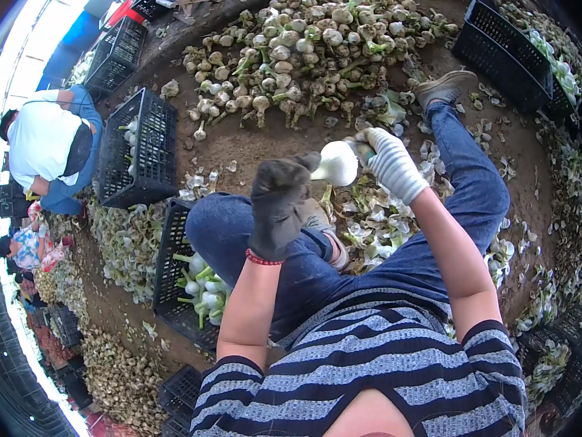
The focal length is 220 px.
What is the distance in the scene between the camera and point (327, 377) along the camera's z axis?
0.20m

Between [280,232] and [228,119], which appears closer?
[280,232]

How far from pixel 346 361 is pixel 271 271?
180mm

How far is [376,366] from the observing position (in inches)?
7.60

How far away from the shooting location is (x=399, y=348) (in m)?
0.20

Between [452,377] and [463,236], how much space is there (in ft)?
0.67

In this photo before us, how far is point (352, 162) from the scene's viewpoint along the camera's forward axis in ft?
0.99

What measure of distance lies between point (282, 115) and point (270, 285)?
654 mm

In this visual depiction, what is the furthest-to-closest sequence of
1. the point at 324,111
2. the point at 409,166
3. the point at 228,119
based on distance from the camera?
the point at 228,119, the point at 324,111, the point at 409,166

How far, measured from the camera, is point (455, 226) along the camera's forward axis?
0.27 metres

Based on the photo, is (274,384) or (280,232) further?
(280,232)

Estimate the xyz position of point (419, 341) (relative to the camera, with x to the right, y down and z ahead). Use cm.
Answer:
(15.3, 14.5, 20.4)

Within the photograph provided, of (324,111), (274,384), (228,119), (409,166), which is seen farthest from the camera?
(228,119)

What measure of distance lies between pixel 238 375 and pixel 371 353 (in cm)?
18.1

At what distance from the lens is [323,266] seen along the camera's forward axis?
0.46 meters

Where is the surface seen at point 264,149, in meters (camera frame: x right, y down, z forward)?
(-0.094, -0.251, 0.786)

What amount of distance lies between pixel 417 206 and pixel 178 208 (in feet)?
2.11

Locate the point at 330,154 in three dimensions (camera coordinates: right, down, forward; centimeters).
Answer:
(5.4, -9.0, 30.0)

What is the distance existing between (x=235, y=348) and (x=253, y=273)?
0.462ft

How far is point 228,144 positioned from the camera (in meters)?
0.83

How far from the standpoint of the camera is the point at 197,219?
38.5 centimetres

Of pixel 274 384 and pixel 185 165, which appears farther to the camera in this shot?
pixel 185 165

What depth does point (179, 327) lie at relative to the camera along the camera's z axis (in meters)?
0.65
